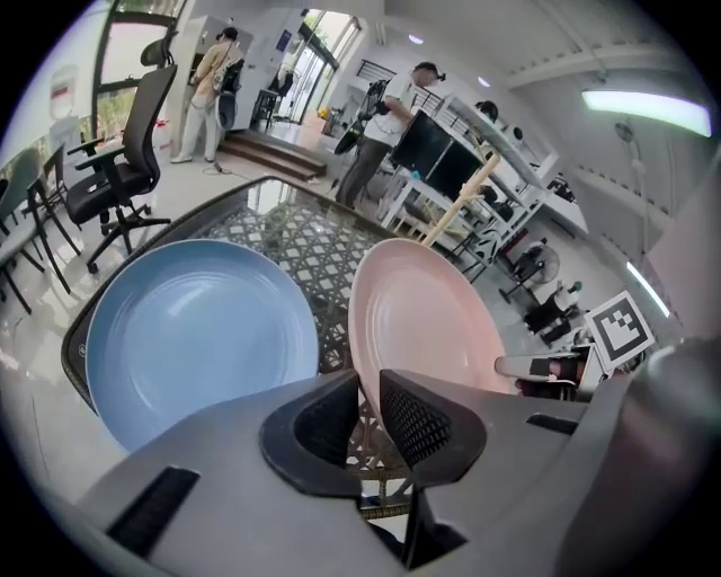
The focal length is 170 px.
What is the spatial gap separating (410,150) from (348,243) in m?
1.274

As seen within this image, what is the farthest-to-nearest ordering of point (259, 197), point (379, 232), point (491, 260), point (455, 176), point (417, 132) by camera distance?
point (491, 260), point (455, 176), point (417, 132), point (379, 232), point (259, 197)

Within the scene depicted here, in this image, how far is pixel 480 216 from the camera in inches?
88.29

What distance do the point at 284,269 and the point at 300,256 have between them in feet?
0.157

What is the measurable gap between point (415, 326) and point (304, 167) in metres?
2.775

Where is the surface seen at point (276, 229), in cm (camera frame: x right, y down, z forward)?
(-18.6, -12.1, 32.2)

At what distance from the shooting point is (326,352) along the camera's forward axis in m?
0.225

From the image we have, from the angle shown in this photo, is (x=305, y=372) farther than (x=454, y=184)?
No

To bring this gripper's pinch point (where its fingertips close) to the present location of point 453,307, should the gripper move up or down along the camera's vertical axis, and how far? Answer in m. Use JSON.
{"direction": "up", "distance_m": 0.027}

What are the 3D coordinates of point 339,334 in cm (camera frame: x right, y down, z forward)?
(-4.0, 7.2, 25.2)

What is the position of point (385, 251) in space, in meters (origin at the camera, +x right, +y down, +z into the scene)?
(0.020, -0.035, 0.165)

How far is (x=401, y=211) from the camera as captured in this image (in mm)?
1896

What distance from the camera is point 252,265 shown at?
0.650ft

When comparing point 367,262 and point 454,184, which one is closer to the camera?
point 367,262

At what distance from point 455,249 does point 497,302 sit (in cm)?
139.3

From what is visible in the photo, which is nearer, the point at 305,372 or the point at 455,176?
the point at 305,372

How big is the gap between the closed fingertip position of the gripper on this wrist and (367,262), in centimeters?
8.3

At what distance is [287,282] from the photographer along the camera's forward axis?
202mm

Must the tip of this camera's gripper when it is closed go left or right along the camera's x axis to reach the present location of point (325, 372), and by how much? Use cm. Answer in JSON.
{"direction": "left", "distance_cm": 6.1}

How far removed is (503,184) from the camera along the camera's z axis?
1.782 metres

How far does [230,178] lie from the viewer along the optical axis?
136.7cm

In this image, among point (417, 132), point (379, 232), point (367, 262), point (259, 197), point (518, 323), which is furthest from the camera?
point (518, 323)

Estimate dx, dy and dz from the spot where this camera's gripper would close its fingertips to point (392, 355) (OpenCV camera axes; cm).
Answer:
(1.6, 0.8, 3.5)

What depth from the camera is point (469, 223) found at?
2.349 meters

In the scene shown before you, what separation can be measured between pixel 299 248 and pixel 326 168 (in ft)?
9.135

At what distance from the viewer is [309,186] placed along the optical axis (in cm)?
195.2

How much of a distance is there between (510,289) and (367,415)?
4.808 metres
